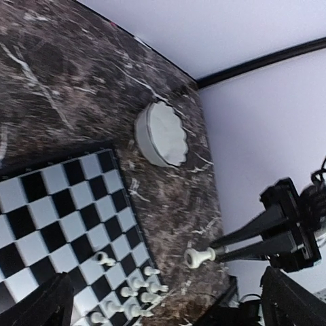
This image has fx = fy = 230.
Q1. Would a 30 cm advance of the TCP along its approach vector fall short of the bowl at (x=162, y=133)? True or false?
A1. True

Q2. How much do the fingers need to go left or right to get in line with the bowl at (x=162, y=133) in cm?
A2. Left: 0.3 cm

